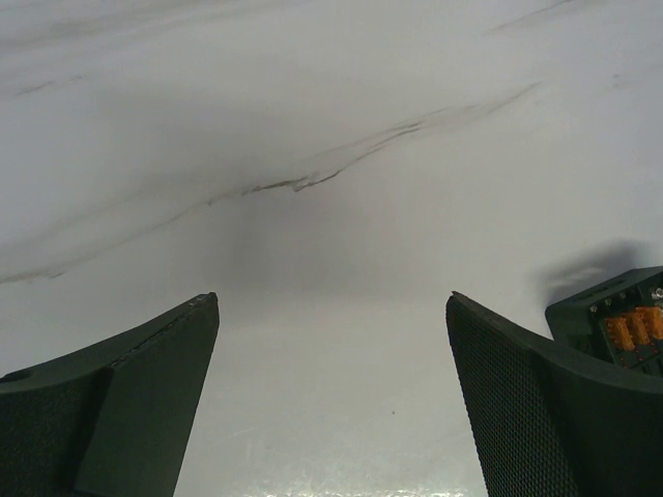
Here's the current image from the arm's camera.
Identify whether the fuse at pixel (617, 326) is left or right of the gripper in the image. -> right
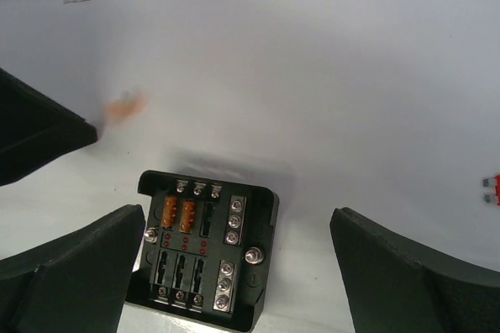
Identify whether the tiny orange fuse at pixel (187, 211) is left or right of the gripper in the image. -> left
